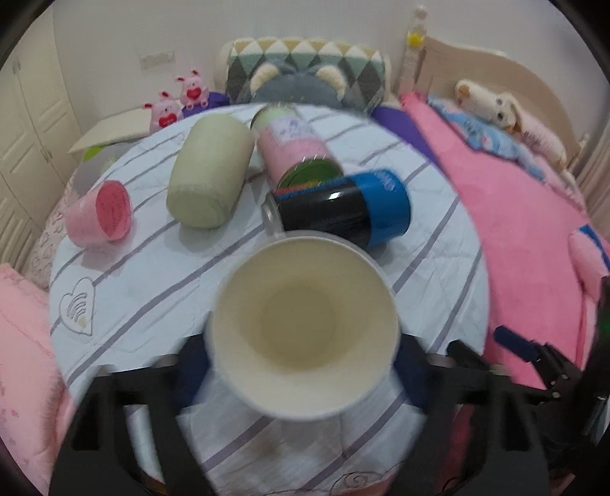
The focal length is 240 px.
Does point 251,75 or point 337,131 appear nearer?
point 337,131

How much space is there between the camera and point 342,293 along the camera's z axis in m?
0.10

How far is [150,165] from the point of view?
27.1 centimetres

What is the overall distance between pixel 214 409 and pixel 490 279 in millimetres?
547

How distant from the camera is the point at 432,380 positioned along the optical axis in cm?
6.3

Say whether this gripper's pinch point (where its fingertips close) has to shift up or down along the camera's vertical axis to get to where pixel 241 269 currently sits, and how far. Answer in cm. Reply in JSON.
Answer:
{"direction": "up", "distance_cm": 2.7}

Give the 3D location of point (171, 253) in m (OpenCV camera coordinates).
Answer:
(-0.120, 0.003, 0.196)

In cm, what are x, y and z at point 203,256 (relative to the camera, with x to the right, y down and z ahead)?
(-8.7, 0.5, 19.8)

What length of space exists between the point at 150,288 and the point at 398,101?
118.6 cm

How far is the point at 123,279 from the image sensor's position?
0.18 m

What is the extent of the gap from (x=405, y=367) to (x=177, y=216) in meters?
0.21

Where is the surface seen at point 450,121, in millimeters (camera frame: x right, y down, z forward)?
(633, -540, 727)

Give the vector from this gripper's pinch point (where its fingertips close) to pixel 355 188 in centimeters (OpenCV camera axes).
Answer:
(4.1, -8.0, 3.4)

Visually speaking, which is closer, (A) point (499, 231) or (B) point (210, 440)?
(B) point (210, 440)

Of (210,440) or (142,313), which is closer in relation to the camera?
(210,440)

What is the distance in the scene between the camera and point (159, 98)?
1.578 ft

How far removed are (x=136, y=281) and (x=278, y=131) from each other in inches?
7.70

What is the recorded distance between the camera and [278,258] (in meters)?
0.10

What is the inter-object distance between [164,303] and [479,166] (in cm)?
90.4

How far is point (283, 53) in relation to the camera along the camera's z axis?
2.309ft

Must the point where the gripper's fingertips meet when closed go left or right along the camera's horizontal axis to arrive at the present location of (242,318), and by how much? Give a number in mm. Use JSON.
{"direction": "left", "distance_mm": 24}

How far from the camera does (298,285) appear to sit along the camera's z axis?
101mm

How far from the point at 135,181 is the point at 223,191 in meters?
0.18

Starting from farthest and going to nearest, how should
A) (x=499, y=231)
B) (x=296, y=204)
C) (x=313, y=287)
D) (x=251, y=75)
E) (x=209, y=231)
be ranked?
(x=251, y=75), (x=499, y=231), (x=209, y=231), (x=296, y=204), (x=313, y=287)

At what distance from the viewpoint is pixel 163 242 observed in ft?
0.66

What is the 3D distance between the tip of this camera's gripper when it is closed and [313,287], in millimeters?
35

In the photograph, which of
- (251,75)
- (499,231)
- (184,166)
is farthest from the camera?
(251,75)
